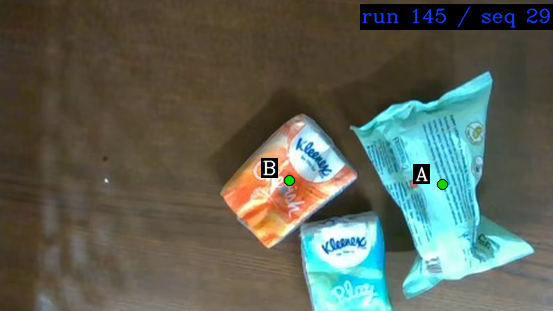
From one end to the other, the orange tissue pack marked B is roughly 3.1 inches.
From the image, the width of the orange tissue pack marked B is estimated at 2.1 inches.
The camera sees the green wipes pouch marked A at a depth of 8.8 inches.
